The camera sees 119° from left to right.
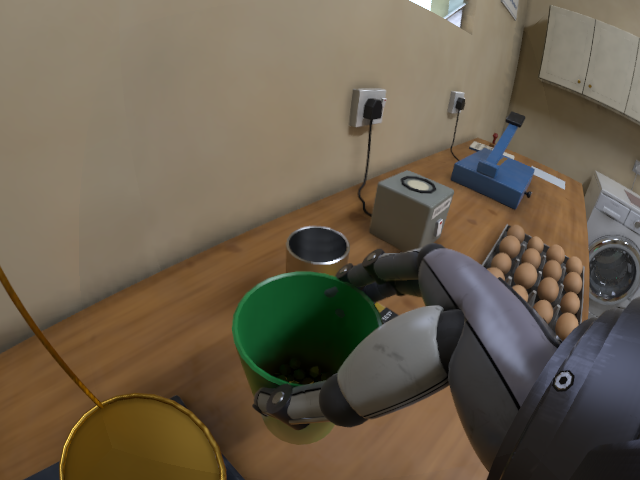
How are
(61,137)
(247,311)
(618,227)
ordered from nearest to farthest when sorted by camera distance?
(247,311) < (61,137) < (618,227)

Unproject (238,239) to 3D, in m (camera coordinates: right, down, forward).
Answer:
(-0.147, -0.001, 0.540)

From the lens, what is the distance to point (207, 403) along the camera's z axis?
28.9cm

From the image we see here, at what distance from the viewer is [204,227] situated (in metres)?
0.500

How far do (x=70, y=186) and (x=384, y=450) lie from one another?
18.91 inches

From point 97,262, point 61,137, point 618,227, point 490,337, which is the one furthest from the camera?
point 618,227

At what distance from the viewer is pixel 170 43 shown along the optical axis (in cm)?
31.0

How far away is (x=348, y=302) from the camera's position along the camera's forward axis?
167mm

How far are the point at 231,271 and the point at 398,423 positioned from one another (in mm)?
327

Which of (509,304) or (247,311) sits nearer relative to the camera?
(509,304)

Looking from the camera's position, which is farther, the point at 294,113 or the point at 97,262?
the point at 294,113

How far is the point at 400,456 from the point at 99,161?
493mm

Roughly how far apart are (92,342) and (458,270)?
44.2 centimetres

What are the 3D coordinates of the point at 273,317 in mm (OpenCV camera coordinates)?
(-27, 45, 175)

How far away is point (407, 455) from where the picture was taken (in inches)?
10.02

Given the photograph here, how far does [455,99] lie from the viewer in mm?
984

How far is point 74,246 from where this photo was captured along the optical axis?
0.332 meters

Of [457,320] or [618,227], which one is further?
[618,227]

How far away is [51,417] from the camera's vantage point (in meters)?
0.221

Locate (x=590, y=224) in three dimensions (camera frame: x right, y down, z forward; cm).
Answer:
(154.9, -8.9, 127.9)

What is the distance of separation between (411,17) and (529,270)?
66.3 cm

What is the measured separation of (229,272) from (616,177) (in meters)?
2.474

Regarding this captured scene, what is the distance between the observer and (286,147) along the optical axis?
555mm
